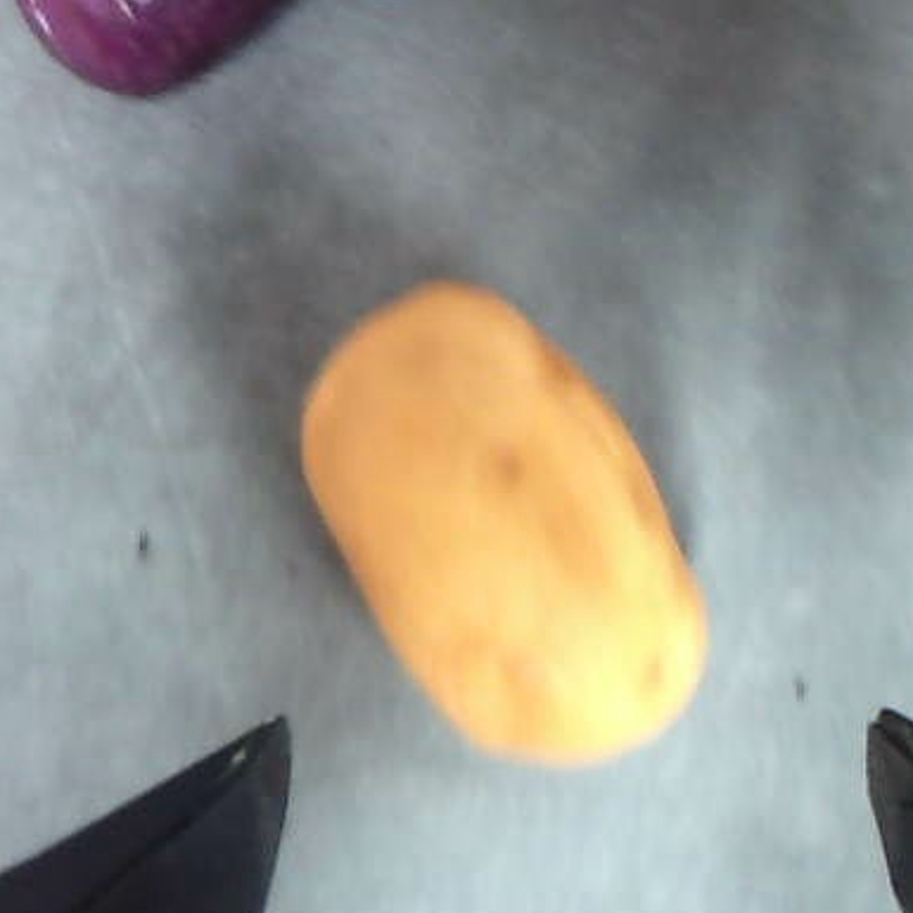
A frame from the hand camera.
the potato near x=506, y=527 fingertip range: 57 mm
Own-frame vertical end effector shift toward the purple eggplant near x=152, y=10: Up
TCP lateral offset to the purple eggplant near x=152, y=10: 75 mm to the left
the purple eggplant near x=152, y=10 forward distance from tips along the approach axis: 93 mm
